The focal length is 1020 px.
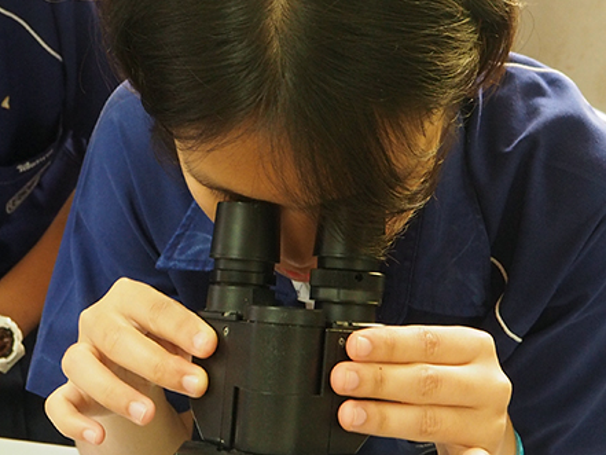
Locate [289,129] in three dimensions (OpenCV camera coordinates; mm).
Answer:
(-10, -64, 691)

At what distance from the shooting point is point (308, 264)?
863 mm

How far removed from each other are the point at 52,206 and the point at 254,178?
798mm

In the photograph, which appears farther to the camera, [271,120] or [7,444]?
[7,444]

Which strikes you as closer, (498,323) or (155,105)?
(155,105)

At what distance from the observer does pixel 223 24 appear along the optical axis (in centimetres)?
69

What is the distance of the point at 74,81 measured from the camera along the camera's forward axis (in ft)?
4.45

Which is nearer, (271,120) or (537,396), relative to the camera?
(271,120)

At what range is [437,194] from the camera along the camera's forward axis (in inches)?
37.3

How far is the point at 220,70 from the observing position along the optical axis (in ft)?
2.28

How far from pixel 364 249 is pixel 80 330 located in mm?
286

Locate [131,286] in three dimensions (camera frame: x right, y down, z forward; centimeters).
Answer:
(-14, 5, 82)

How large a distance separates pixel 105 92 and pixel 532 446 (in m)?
0.72

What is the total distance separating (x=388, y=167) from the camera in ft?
2.35

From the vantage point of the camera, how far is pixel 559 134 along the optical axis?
947mm

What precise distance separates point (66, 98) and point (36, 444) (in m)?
0.50

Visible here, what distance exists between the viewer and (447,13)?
0.71 metres

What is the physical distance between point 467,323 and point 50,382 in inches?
18.1

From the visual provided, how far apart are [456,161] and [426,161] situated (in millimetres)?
190

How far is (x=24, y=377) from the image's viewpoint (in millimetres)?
1406

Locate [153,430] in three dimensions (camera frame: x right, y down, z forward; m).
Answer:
(-0.15, 0.20, 0.98)
